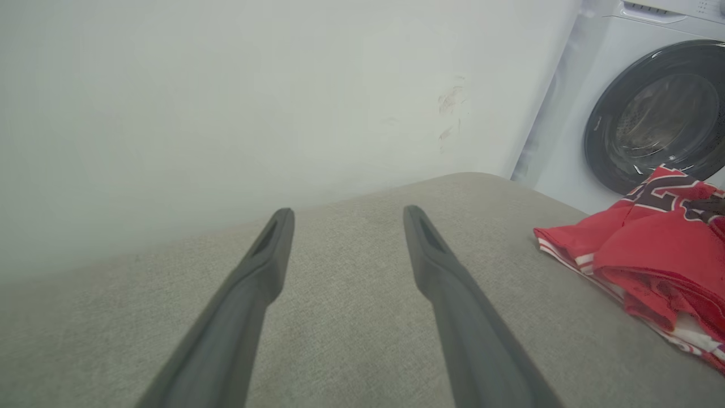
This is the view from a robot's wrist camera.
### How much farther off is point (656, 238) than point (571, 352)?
46 millimetres

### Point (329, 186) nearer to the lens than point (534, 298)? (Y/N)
N

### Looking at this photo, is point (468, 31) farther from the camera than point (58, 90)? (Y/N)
Y

